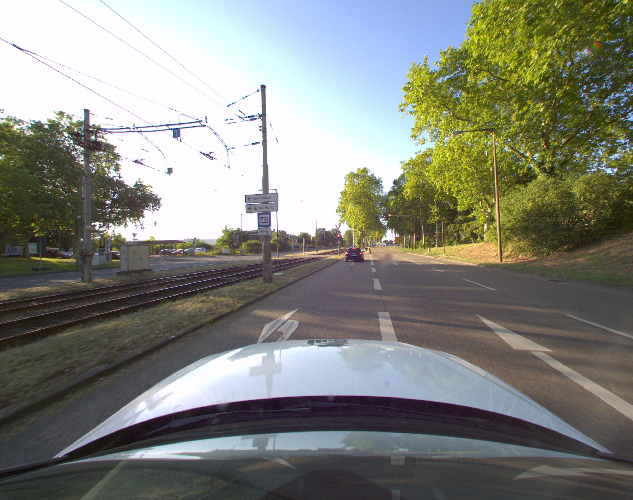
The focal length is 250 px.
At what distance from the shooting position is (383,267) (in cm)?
1786

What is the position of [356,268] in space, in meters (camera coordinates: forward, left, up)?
(17.47, -2.81, -1.27)

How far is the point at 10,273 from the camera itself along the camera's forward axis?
22131 mm

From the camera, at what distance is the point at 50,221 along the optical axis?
104 feet

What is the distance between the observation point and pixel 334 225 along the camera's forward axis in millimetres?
35355

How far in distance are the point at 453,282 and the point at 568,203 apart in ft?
47.2

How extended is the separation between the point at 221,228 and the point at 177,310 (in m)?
61.5

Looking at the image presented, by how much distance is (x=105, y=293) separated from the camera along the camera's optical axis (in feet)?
34.0

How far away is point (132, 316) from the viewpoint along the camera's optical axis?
5.45m

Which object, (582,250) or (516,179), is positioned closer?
(582,250)

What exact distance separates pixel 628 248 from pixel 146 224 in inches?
1994

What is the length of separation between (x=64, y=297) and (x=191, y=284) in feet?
13.5

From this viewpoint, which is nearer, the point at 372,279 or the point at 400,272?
the point at 372,279

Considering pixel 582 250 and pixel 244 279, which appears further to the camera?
pixel 582 250

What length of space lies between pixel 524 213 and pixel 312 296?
17.9 metres

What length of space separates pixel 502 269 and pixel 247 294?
15171 mm

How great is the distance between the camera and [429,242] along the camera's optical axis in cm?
6824

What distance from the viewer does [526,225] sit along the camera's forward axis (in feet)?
52.5

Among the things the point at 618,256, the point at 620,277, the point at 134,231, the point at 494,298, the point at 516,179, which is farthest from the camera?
the point at 134,231

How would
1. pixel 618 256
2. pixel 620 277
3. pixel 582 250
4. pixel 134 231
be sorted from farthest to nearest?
pixel 134 231, pixel 582 250, pixel 618 256, pixel 620 277

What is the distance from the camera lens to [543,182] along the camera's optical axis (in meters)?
15.9

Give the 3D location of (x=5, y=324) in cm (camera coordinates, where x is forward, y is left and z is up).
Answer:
(546, 655, -154)

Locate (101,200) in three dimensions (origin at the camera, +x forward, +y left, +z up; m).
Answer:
(38.37, 32.50, 7.36)
